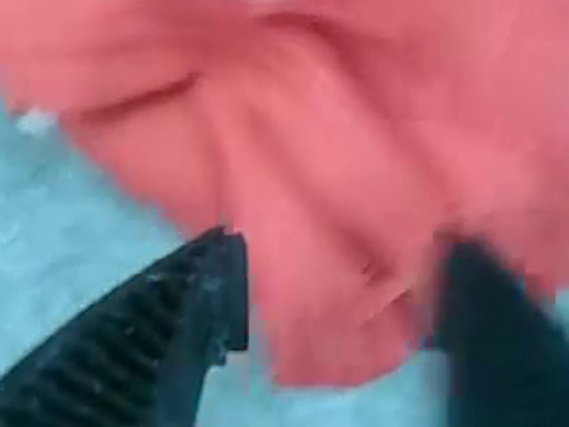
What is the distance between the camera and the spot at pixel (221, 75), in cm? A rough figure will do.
18
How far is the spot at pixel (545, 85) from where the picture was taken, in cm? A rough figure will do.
17
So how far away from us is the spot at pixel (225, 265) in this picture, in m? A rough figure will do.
0.13
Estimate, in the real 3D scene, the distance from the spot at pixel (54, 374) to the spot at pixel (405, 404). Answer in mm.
155
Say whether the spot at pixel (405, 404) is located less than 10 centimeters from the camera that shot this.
No.
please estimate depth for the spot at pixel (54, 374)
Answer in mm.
103
